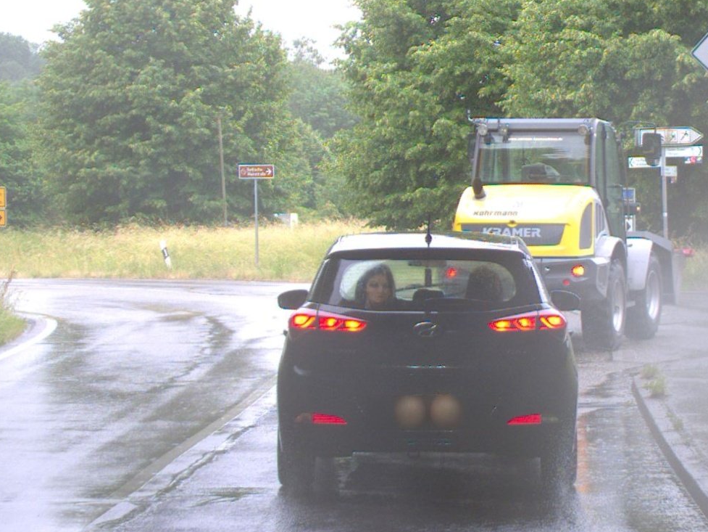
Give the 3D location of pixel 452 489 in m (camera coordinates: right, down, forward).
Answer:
(0.53, 1.21, 13.48)

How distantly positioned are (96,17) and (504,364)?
222ft

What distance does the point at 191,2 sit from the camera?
7816 cm

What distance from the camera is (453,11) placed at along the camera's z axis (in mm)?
61892

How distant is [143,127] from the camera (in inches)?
3052

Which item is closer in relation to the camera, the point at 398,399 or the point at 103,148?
the point at 398,399

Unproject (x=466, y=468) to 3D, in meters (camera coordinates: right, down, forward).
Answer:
(0.61, 1.09, 13.45)

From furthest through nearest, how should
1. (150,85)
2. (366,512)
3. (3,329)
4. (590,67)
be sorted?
(150,85) → (590,67) → (3,329) → (366,512)

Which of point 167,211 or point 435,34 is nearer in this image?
point 435,34

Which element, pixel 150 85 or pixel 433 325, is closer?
pixel 433 325

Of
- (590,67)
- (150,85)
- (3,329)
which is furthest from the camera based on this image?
(150,85)

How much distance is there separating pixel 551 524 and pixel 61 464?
11.2 feet

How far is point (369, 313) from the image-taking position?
1360 cm

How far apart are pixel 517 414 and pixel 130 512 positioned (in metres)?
2.12

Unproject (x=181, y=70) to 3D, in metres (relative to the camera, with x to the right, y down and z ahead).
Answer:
(-5.30, -5.97, 76.57)

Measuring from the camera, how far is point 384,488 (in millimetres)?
13405

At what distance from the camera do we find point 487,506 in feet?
43.9

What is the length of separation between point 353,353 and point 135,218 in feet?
211

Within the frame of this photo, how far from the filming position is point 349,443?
44.1 feet

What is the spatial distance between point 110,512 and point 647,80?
127 feet

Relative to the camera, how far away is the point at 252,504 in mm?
13374

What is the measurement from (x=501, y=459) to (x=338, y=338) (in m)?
1.10

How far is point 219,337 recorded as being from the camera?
1343 cm
